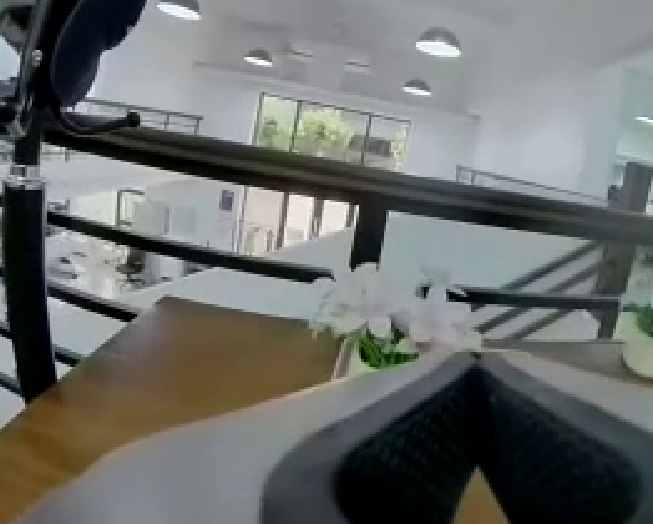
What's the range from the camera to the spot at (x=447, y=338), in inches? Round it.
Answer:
15 inches
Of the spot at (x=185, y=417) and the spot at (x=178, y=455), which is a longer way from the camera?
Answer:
the spot at (x=185, y=417)
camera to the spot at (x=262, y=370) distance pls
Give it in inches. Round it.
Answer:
22 inches
